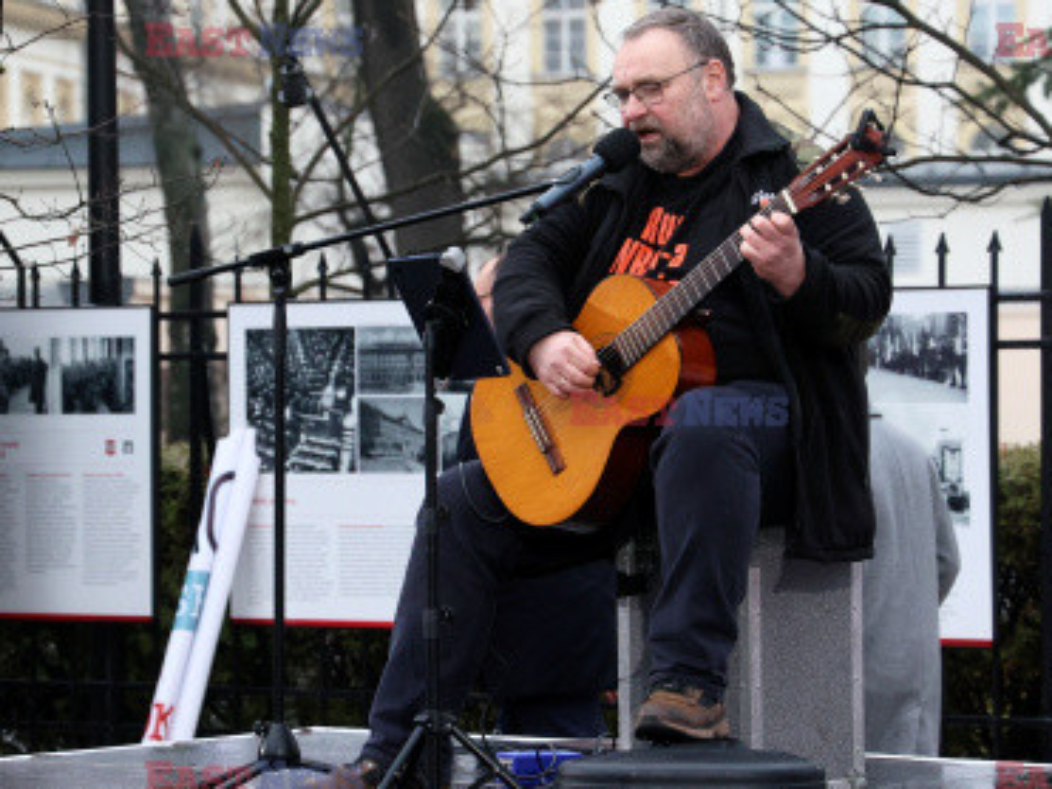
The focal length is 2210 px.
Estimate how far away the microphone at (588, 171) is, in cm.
478.5
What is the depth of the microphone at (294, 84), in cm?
794.5
